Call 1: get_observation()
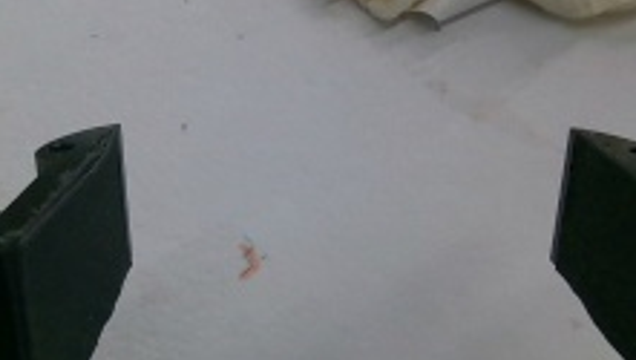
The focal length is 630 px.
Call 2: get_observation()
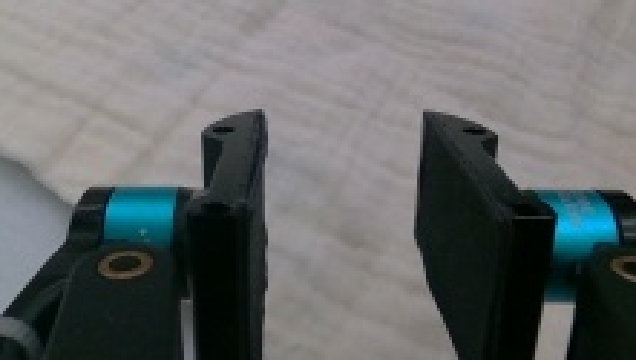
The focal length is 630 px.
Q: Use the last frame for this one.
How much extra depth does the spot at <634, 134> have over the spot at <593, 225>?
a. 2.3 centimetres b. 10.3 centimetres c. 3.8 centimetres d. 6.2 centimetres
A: b
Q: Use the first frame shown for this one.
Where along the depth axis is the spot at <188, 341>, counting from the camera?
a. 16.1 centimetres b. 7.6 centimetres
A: a
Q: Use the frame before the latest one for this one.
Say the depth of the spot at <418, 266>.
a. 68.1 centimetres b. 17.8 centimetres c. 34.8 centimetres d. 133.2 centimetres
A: b
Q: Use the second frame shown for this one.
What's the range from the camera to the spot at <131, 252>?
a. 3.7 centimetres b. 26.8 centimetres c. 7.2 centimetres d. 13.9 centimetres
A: c
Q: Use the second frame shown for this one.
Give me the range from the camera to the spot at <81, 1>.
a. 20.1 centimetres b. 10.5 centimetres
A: a
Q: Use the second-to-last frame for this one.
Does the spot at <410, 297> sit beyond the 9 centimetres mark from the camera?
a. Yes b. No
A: a
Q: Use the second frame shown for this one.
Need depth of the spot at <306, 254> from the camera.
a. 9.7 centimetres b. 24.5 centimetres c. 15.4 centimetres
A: c
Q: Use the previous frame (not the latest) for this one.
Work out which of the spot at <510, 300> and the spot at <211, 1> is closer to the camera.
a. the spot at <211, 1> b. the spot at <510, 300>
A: b
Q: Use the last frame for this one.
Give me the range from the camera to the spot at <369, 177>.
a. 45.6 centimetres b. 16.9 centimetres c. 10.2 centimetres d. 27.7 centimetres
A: b
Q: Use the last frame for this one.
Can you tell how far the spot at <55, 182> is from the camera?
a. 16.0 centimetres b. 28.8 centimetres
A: a
